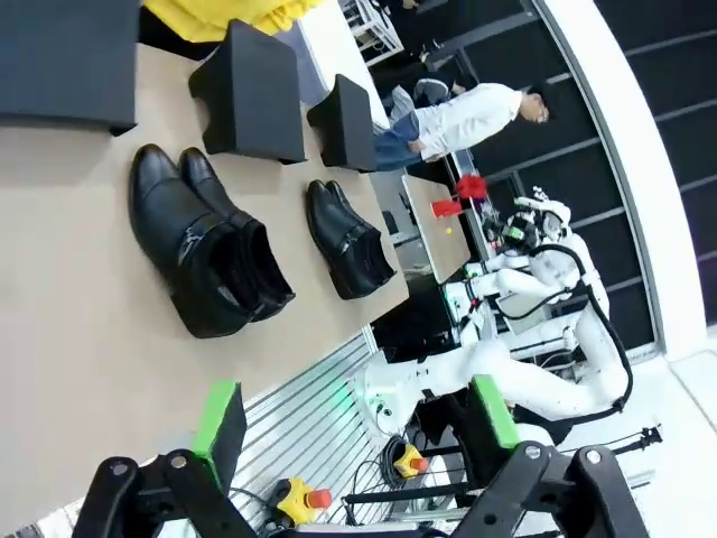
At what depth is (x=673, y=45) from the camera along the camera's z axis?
105.15 inches

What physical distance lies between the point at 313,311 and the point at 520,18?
4380 mm

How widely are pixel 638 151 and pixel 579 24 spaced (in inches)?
55.12

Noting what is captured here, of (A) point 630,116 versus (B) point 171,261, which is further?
(A) point 630,116

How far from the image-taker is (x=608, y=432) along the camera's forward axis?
2.783m

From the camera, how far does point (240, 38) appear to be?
586mm

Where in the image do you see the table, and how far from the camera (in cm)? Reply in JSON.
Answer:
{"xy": [66, 369], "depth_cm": 32.3}

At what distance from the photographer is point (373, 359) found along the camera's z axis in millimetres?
1168

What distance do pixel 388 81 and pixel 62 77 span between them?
4.606m

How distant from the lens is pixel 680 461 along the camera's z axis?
6.467 ft

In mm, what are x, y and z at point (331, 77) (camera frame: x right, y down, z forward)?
(-88, -648, 1228)

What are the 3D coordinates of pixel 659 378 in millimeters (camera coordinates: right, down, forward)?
(2935, 1004, 3097)

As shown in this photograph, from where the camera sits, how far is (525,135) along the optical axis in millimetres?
3862

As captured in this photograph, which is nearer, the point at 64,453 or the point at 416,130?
the point at 64,453

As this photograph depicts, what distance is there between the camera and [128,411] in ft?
1.218

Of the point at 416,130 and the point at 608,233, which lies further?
the point at 608,233

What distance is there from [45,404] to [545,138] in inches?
174.31

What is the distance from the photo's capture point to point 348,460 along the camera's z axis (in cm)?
92.8
